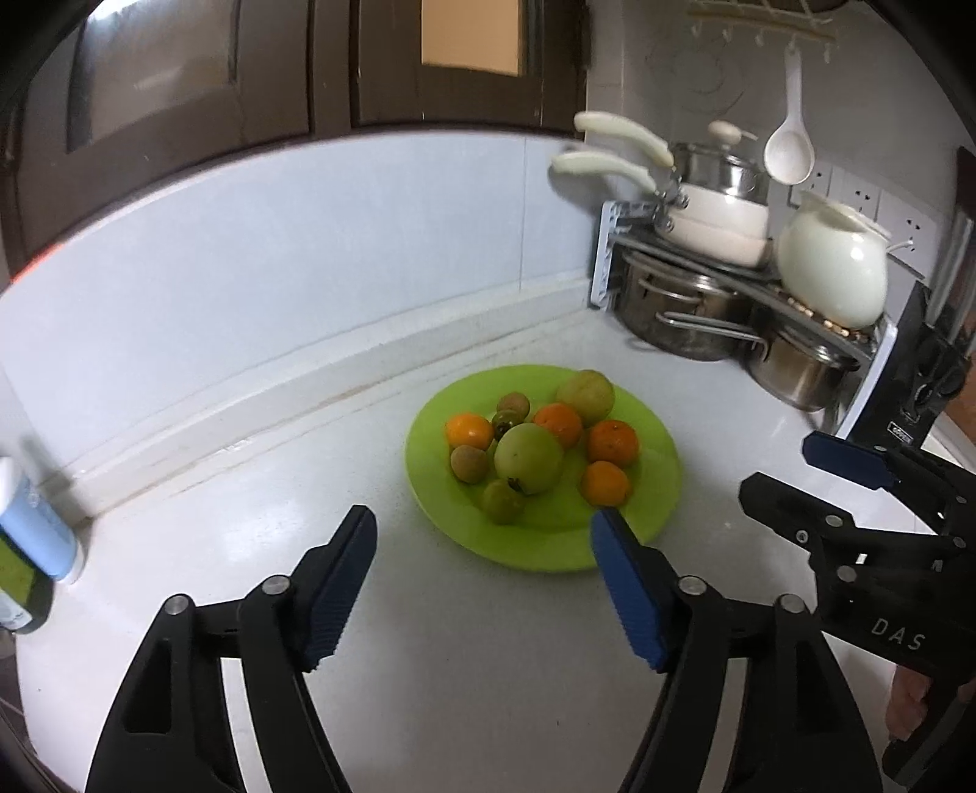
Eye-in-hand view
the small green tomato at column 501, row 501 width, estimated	0.03 meters.
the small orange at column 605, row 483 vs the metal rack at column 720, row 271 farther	The metal rack.
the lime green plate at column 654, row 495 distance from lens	0.26 meters.
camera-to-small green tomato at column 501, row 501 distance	0.24 meters.
